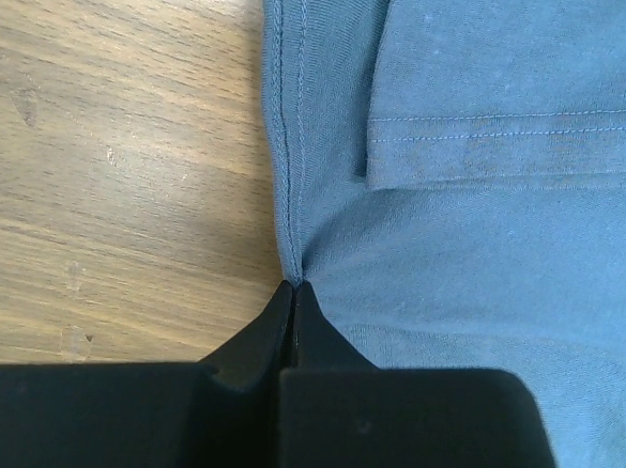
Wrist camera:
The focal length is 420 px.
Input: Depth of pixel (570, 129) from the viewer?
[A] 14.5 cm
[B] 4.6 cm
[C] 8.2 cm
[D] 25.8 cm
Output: [A]
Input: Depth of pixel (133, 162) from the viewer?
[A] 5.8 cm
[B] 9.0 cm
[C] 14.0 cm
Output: [C]
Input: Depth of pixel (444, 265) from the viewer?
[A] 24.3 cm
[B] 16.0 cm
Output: [B]
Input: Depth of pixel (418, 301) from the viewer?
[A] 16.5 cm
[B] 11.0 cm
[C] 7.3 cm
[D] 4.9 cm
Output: [A]
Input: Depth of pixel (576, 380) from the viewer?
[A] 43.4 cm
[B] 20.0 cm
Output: [B]
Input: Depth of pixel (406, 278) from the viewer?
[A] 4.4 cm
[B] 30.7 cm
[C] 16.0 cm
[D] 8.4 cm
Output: [C]
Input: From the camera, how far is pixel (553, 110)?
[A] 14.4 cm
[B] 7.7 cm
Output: [A]
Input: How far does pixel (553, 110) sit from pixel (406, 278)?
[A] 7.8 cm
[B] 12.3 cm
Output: [A]
